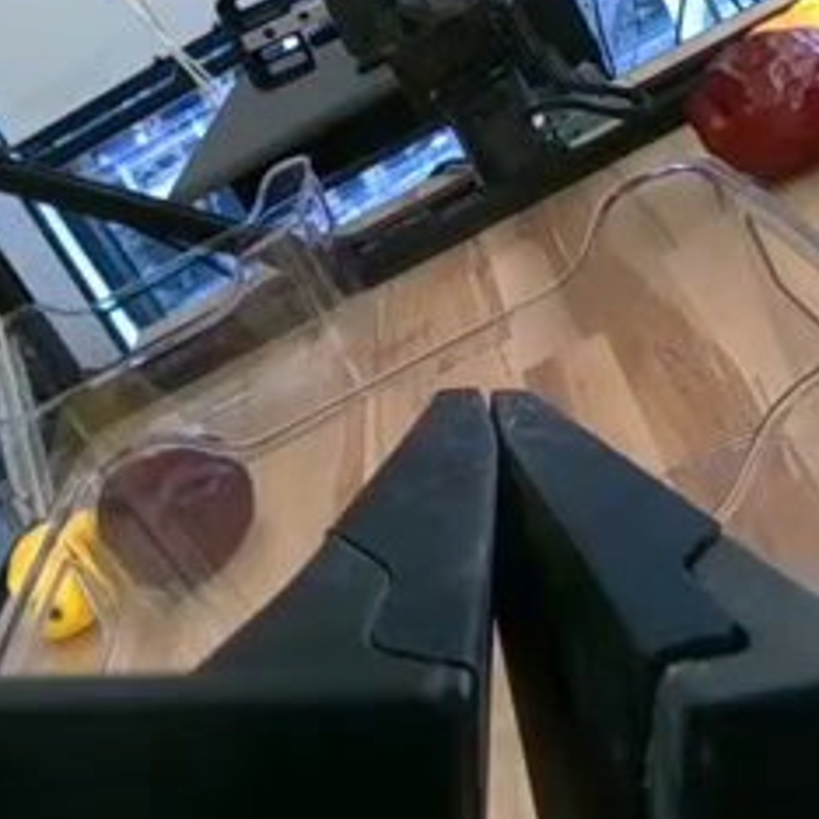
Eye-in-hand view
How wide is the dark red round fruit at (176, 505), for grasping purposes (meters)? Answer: 0.070
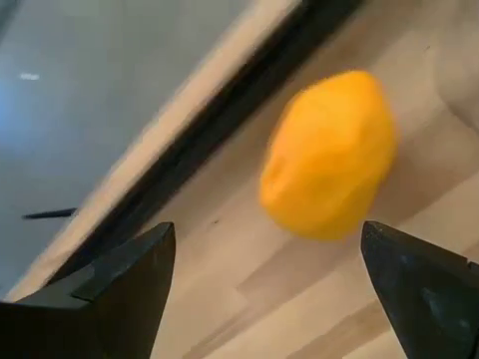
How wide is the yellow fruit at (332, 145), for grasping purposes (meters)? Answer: 0.048
